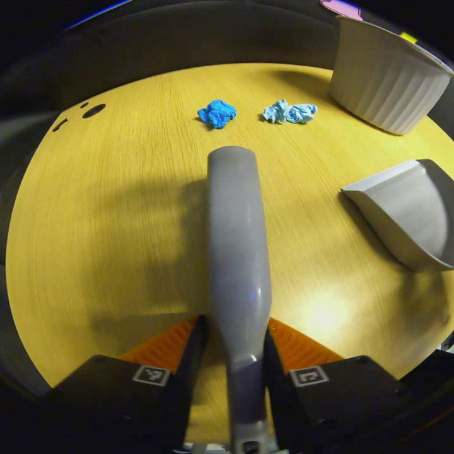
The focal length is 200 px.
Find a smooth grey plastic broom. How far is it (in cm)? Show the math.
Position in the image: (238, 252)
Opposite edges: (210, 301), (271, 299)
Apparent size = √((271 − 210)² + (301 − 299)²) = 61 px
Real size ≈ 3.5 cm
Distance = focal length × real size / apparent size = 200 × 3.5 / 61 = 11.5 cm
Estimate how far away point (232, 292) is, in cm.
10.8
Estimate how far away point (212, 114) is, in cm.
20.6
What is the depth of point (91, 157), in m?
0.212
